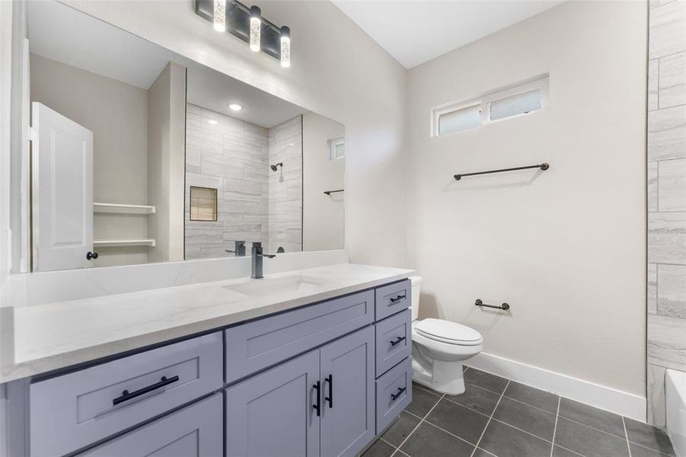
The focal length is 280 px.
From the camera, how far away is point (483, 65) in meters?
2.23

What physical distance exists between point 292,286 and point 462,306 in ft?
5.04

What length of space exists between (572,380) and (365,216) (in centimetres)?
175

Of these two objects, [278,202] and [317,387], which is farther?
[278,202]

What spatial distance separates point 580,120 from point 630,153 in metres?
0.34

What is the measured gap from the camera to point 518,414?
1.70 m

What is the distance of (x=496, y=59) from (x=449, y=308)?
78.7 inches

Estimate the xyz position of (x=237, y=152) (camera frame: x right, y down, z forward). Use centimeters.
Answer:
(-54, -39, 147)

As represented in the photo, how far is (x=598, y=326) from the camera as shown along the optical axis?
5.87ft

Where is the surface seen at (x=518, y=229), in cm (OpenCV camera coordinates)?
(128, 1, 207)

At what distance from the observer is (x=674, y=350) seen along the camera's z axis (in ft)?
5.07

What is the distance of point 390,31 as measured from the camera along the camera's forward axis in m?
2.19

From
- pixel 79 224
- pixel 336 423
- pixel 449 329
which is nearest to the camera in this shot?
pixel 79 224

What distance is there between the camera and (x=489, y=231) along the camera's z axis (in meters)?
2.20

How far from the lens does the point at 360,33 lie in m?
2.18

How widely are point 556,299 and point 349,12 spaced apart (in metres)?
2.46

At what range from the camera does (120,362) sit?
2.13ft

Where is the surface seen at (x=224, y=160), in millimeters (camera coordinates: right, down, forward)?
(-588, -340, 1419)

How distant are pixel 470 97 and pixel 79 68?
2.41 m

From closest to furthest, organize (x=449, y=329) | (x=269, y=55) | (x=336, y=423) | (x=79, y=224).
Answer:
1. (x=79, y=224)
2. (x=336, y=423)
3. (x=269, y=55)
4. (x=449, y=329)

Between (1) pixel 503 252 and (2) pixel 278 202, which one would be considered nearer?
(2) pixel 278 202

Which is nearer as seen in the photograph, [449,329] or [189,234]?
[189,234]

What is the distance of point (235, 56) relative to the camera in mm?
1428
